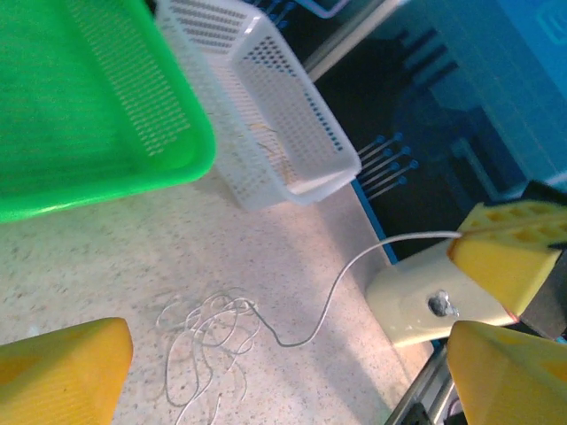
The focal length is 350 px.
Is the spot at (433,127) in front of the table located at (106,266), as seen from the camera? -> No.
how about the spot at (188,166), is it farther than 0.8 meters from the camera -> No.
Which has the larger depth value, the spot at (481,391) or the spot at (507,276)? -> The spot at (507,276).
Please report the distance between the lens and the spot at (451,349). -> 0.093 meters.
Can you tell how far the spot at (325,211) is from the camera? -> 0.661 meters.
